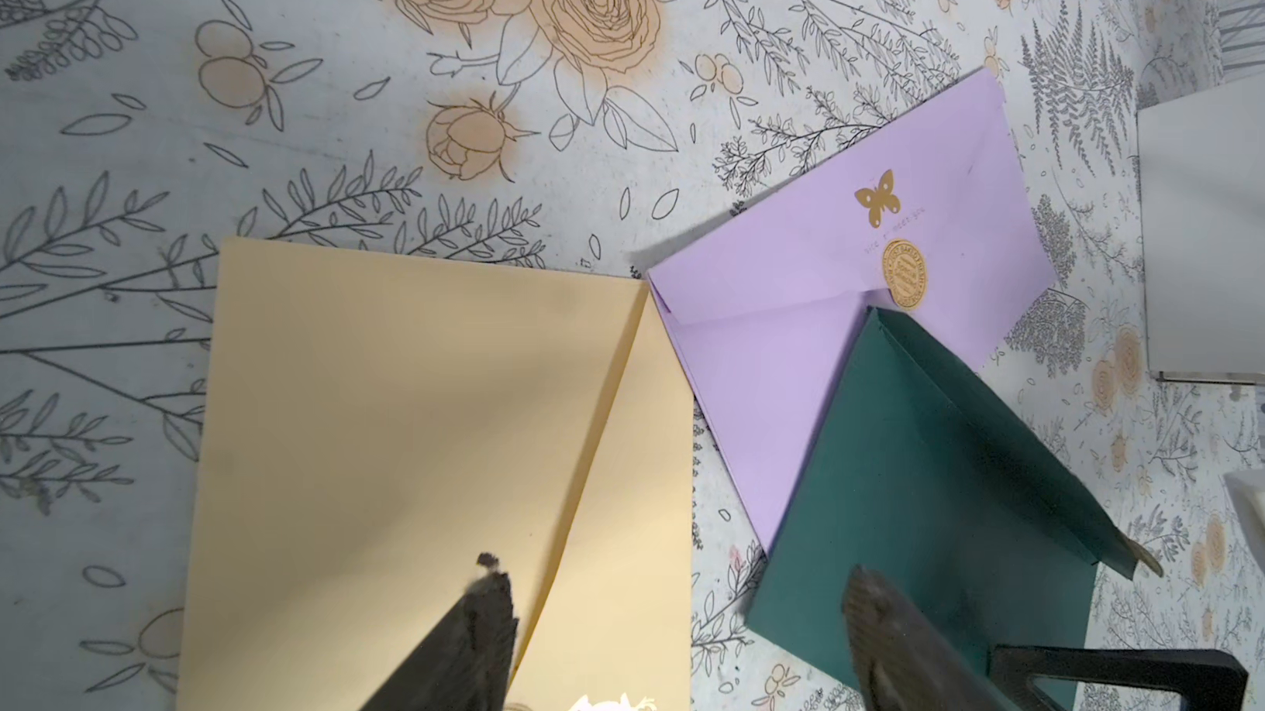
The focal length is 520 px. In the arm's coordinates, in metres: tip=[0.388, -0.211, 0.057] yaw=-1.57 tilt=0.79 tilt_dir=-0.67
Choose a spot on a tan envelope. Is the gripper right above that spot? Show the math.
Tan envelope: pixel (417, 410)
Going straight down, the gripper lands at: (575, 530)
Offset right in the picture ~ -0.039 m
Offset up in the picture ~ 0.030 m
Picture right, in the arm's axes = (cos(yaw), sin(yaw)) = (cos(-1.57), sin(-1.57)) = (0.001, -1.000)
Picture up, in the arm's axes = (-sin(yaw), cos(yaw)) = (1.000, 0.001)
Move = offset right * picture right + offset up * picture up = -0.039 * (0.001, -1.000) + 0.030 * (1.000, 0.001) = (0.030, 0.039) m
Target = tip + move = (0.388, -0.211) + (0.030, 0.039) = (0.418, -0.172) m
Distance to move = sqrt(0.030**2 + 0.039**2) = 0.049 m
Lined up (within 0.02 m)? 0.049 >= 0.02, so no
